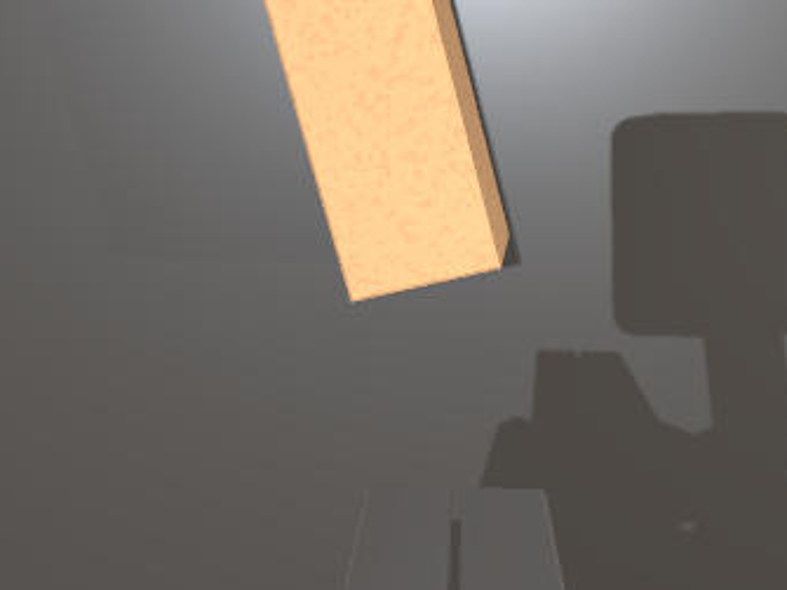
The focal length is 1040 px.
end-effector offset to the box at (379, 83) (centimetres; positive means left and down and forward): (1.6, -1.9, 10.7)
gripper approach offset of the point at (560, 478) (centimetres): 11.7
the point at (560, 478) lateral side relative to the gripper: right
